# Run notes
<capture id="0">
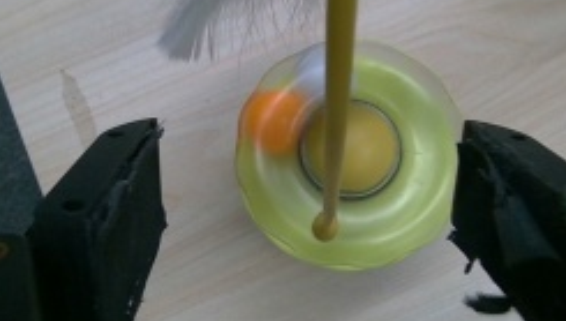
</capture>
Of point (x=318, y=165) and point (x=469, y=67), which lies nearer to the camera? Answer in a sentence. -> It's point (x=318, y=165).
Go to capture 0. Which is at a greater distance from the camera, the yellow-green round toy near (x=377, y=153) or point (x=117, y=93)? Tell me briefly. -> point (x=117, y=93)
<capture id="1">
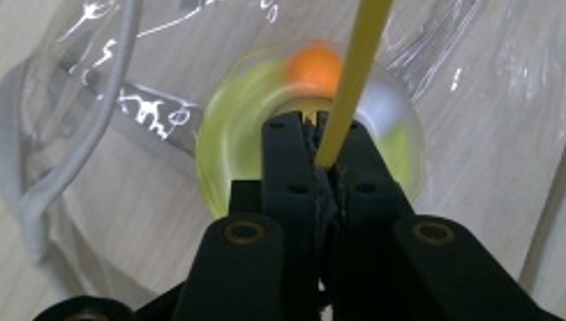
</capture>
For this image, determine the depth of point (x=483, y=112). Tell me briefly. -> Approximately 29.7 centimeters.
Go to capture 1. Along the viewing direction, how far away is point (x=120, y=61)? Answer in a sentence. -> I'd say 29.8 centimeters.
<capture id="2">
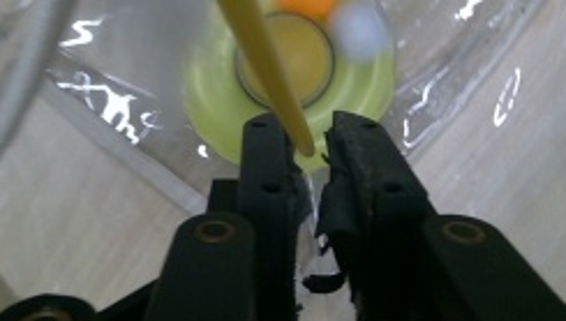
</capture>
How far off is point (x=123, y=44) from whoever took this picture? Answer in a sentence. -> I'd say 24.0 centimeters.
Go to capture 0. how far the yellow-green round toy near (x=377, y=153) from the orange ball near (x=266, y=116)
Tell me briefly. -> Roughly 4.2 centimeters.
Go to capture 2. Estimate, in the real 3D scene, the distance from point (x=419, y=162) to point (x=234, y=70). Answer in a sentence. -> The distance is about 10.8 centimeters.
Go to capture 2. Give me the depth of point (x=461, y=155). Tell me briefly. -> About 24.7 centimeters from the camera.
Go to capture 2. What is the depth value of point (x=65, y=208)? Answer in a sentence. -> The depth is 24.5 centimeters.
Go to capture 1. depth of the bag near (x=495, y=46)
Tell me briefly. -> Around 29.4 centimeters.
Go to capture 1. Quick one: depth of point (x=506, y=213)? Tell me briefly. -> 30.2 centimeters, roughly.
